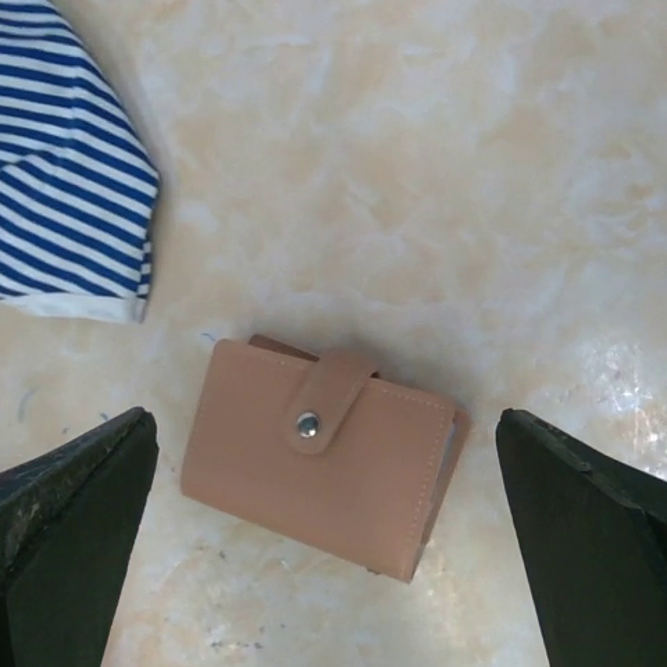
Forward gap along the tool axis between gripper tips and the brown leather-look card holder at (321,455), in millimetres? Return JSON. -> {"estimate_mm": 41}
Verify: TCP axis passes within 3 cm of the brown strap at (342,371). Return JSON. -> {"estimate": false}
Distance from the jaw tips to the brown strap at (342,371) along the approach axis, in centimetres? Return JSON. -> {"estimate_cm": 6.6}
